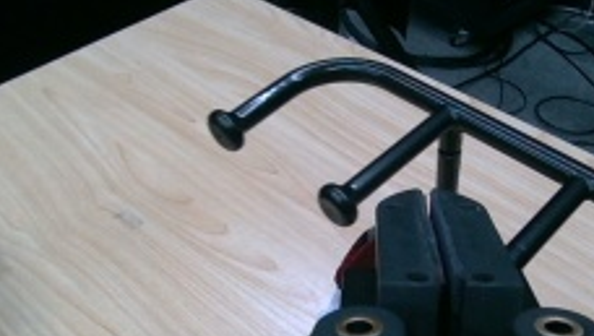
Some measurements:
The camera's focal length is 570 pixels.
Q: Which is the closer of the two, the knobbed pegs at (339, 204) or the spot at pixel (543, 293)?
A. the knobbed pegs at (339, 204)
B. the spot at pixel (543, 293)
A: A
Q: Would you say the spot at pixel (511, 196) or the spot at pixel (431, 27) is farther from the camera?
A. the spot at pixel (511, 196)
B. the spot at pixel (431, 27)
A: B
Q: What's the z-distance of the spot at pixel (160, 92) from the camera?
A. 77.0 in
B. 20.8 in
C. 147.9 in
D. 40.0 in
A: B
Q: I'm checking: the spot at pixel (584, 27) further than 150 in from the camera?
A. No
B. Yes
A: A
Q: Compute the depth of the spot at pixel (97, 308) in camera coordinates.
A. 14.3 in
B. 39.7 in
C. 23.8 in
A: A
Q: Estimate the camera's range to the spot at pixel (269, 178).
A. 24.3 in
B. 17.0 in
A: B
